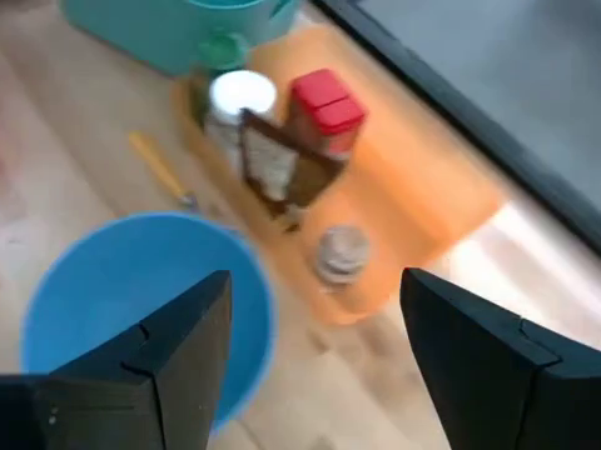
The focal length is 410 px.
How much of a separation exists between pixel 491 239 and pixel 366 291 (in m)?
0.146

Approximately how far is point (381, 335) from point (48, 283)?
0.250m

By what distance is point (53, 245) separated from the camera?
1.078 ft

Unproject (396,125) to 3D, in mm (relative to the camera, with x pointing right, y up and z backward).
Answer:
(106, 110, -455)

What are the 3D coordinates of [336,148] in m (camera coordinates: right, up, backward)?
(0.030, 0.066, -0.350)

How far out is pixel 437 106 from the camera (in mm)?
468

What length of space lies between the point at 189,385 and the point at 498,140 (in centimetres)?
46.5

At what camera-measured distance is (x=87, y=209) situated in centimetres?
34.8

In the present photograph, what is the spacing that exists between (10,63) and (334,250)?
0.388m

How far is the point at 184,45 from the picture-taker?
0.393 m

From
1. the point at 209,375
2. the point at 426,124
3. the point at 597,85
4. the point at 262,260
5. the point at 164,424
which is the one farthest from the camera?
the point at 597,85

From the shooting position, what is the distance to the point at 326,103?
339mm

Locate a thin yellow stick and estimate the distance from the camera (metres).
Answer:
(160, 169), 0.376 metres

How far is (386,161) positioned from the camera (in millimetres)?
429

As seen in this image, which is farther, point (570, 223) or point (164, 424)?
point (570, 223)

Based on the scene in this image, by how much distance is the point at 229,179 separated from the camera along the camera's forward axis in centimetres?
34.0

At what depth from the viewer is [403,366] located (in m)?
0.334

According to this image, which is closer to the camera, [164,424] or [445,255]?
[164,424]
